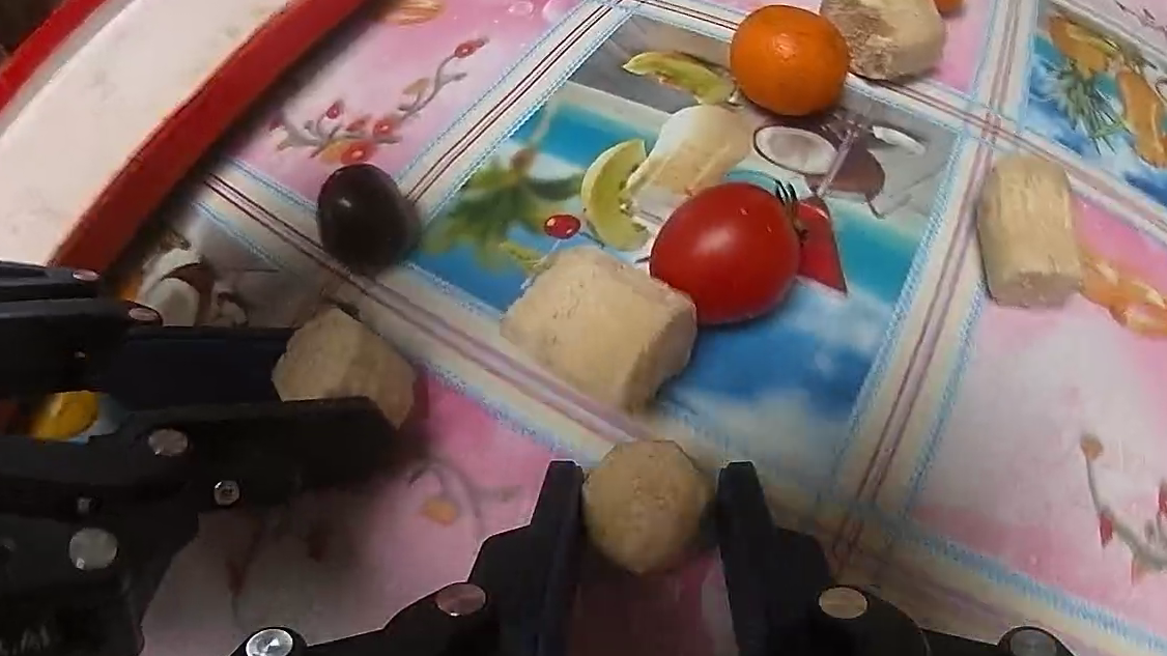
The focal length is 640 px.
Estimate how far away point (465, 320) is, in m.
0.151
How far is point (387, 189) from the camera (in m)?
0.149
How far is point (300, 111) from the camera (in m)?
0.196
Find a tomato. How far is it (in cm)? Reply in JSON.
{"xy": [727, 247], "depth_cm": 13.1}
